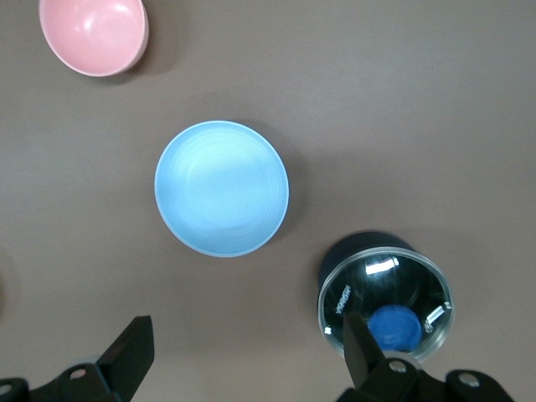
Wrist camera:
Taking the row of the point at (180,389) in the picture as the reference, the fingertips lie above it.
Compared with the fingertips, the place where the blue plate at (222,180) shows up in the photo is higher.
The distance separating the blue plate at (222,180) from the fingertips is 339mm.
